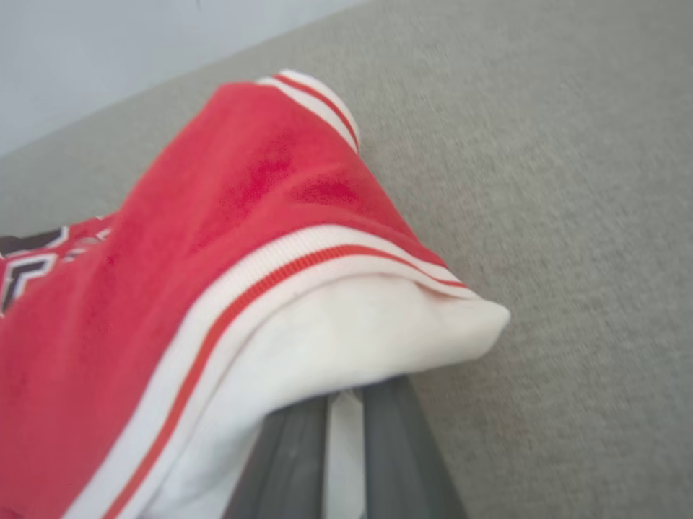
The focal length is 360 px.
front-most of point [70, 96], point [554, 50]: point [554, 50]
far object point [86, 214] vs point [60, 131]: point [60, 131]
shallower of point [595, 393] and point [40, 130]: point [595, 393]
